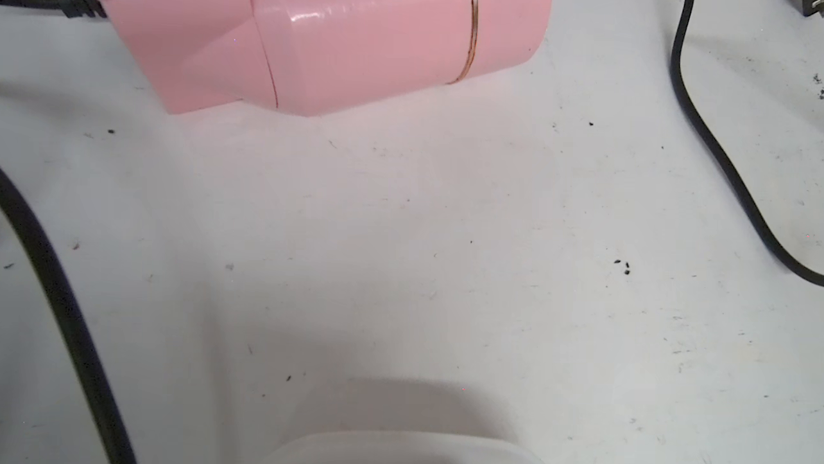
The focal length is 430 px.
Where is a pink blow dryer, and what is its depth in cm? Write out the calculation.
Location: (292, 11)
Opposite edges: (105, 12), (549, 12)
Size in pixels = 549 - 105 = 444 px
Actual size ≈ 15.1 cm
Depth = focal length · actual size / size in pixels = 430 · 15.1 / 444 = 14.6 cm
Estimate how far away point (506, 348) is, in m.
0.17
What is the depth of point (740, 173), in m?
0.24
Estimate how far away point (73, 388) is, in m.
0.14
